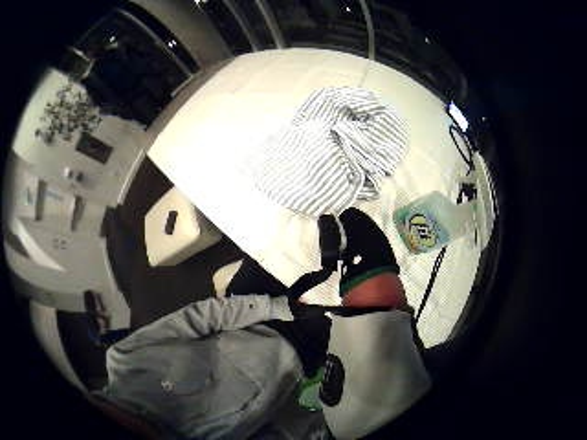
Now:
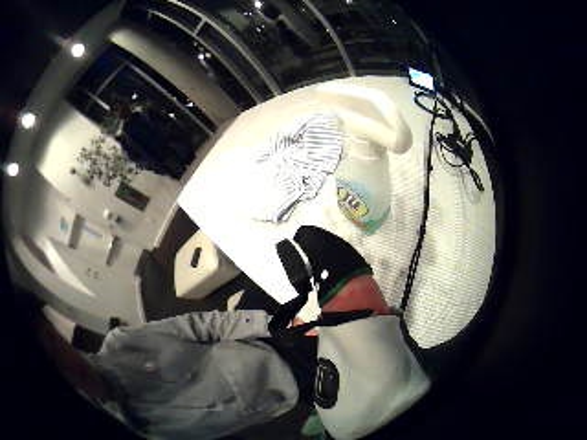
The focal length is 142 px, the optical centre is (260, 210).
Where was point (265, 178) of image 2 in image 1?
[299, 150]
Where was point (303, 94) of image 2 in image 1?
[338, 57]
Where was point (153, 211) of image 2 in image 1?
[116, 163]
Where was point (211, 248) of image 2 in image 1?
[190, 212]
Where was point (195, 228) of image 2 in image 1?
[167, 184]
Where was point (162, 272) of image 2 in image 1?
[128, 230]
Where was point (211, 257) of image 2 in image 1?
[190, 223]
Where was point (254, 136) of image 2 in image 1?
[270, 84]
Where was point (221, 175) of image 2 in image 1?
[217, 126]
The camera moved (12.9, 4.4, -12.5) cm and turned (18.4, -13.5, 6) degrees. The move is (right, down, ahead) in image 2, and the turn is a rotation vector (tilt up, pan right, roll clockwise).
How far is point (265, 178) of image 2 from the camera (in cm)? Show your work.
In image 1: (299, 150)
Lens distortion: small
Without the rotation = (299, 150) rotated by (-18.4, 13.5, -6) degrees = (329, 191)
Parallax in x = 329 - 265 = 64 px
Pixels from centre = 329 - 260 = 69 px
Depth = (focal length * move right - pixels from centre * move ahead) / parallax = (142 * 12.9 - 69 * (-12.5)) / 64 = (1831.8 - (-862.5)) / 64 = 2694.3 / 64 = 42.1 cm
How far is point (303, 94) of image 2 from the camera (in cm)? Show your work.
In image 1: (338, 57)
Lens distortion: too large to triangulate
Depth by eye ≈ 54.7 cm
